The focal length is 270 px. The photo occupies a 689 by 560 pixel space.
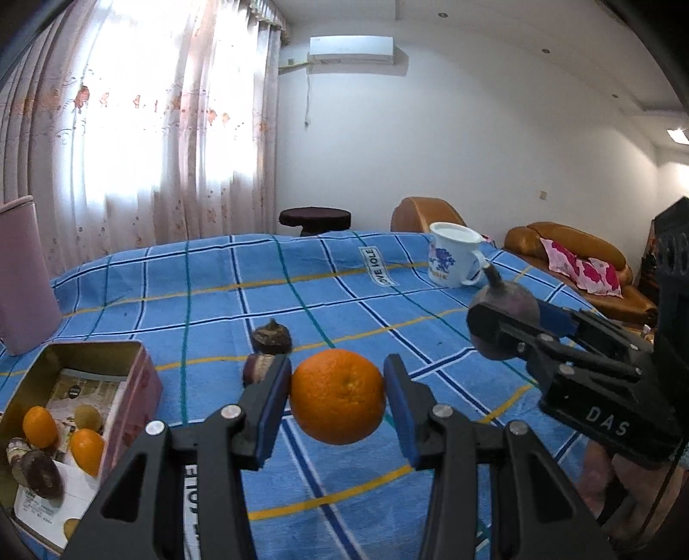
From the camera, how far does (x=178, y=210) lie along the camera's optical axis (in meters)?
1.168

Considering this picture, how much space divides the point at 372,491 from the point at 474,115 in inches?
114.15

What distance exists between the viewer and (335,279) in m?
0.423

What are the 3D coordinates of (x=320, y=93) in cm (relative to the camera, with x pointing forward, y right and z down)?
(201.5, -15.6, -196.3)

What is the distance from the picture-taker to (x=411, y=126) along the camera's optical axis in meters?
2.045

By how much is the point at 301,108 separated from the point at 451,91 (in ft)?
4.917

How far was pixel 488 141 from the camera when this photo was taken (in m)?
1.966

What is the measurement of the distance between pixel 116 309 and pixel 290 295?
278mm

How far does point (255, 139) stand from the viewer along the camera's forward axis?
186.2 centimetres

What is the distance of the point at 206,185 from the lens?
56.33 inches

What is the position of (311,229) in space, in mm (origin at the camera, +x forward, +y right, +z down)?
(2065, -204, -524)

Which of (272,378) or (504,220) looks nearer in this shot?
(272,378)

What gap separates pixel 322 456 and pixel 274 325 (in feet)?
0.471

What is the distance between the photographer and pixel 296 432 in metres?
0.175

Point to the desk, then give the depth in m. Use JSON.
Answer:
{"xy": [345, 293], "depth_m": 0.386}

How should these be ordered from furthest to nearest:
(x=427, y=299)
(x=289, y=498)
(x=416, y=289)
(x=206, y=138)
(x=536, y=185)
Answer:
1. (x=536, y=185)
2. (x=206, y=138)
3. (x=416, y=289)
4. (x=427, y=299)
5. (x=289, y=498)

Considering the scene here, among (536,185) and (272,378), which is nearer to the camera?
(272,378)

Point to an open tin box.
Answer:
[82,388]

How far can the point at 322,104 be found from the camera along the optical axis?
206.3 centimetres
